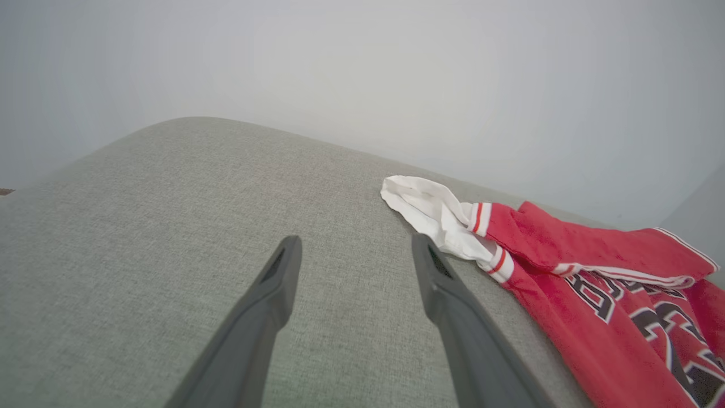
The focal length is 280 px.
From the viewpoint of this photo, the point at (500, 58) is 0.44 m away.
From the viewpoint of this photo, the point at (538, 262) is 0.23 m away.
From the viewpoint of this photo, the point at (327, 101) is 0.51 m away.
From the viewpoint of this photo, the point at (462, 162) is 0.54 m away.
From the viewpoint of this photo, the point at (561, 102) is 0.47 m away.
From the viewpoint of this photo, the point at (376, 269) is 0.22 m away.
